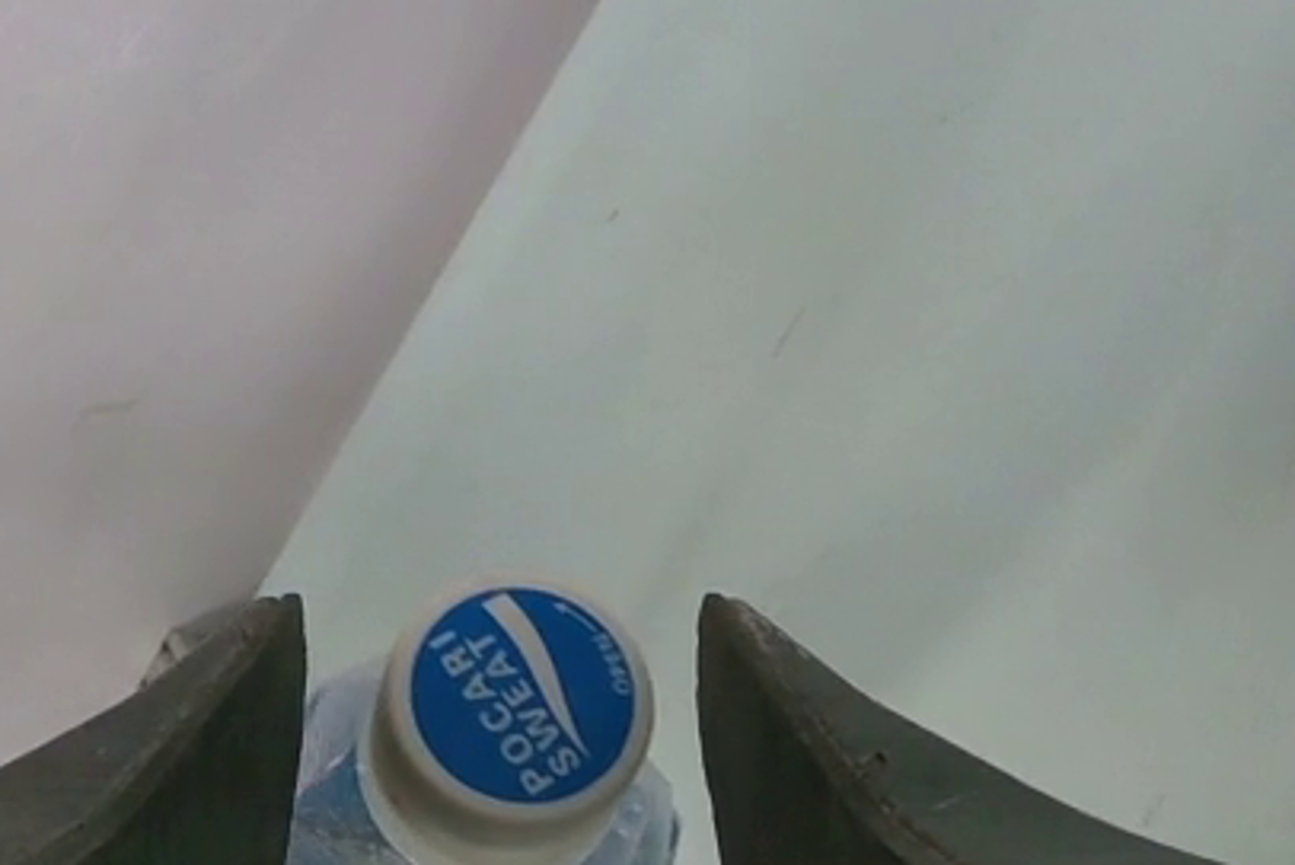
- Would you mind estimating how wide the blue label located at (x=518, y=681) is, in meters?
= 0.027
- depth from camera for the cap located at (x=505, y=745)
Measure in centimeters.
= 15.0
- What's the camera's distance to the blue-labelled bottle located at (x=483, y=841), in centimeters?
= 15.5
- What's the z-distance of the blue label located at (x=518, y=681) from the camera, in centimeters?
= 15.0
